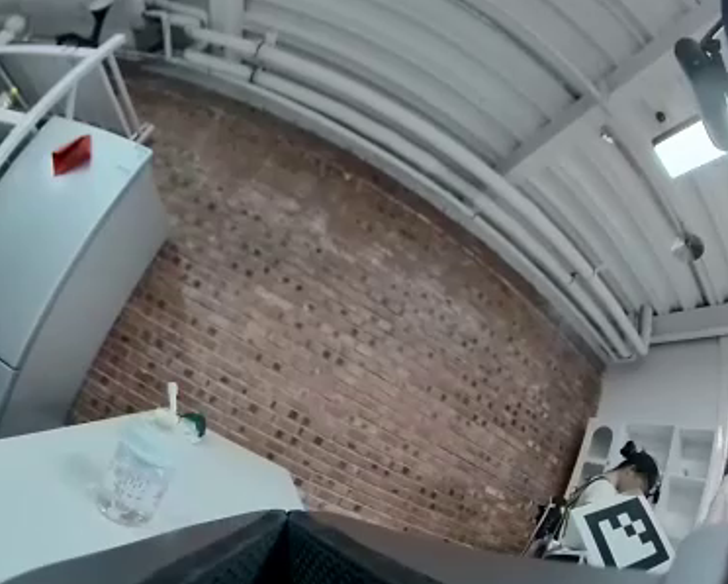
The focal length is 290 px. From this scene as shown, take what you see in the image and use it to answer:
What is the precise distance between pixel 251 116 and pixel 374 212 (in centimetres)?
100.6

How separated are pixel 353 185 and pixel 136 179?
4.207ft

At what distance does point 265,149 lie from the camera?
1.738 metres

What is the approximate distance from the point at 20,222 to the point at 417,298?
1.910 meters

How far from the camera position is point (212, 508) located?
41.6 cm

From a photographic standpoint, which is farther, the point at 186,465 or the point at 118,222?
the point at 118,222

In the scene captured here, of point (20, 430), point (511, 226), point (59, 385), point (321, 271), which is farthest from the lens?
point (511, 226)

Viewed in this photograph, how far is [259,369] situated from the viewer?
135.4cm

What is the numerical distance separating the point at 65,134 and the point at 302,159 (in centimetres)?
128.3

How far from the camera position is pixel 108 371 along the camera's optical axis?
1.043m

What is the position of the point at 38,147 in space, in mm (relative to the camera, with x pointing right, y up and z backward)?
(-1116, 641, -674)

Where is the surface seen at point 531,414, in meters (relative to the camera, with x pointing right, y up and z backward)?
(1.252, -0.808, -1.995)

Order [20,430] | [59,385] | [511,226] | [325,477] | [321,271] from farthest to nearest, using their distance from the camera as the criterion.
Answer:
[511,226]
[321,271]
[325,477]
[59,385]
[20,430]

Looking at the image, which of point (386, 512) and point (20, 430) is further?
point (386, 512)

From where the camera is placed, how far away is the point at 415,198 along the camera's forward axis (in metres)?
2.052

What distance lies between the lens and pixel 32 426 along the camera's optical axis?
59.4cm

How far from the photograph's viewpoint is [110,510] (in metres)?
0.221

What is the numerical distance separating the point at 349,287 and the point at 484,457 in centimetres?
139.0

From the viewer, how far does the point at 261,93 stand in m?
1.626

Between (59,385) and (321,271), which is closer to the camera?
(59,385)

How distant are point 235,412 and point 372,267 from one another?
1.100 metres

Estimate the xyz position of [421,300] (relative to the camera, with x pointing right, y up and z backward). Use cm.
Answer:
(34.5, -4.8, -183.8)

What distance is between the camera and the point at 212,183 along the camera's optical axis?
1.547m
